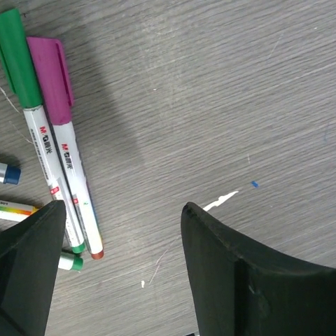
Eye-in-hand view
### Give the along-axis distance from the fingertip plane to the magenta-capped pen located at (50, 70). (Unit: inches) Reply in plain English.
The fingertips would draw level with the magenta-capped pen located at (50, 70) after a forward move of 1.7in.

### Robot self-check: advance 3in in gripper direction; still short of the green-capped pen located at (14, 56)?
no

### Relative to the gripper, how far over to the left or right is the green-capped pen located at (14, 56), in inches? Reply in plain English.
The TCP must translate sideways to align with the green-capped pen located at (14, 56), by 1.8in left.

### In which direction and by how much should the end effector translate sideways to align with the magenta-capped pen located at (50, 70), in inches? Reply in plain English.
The left/right gap between the gripper fingers and the magenta-capped pen located at (50, 70) measures 1.3in left.

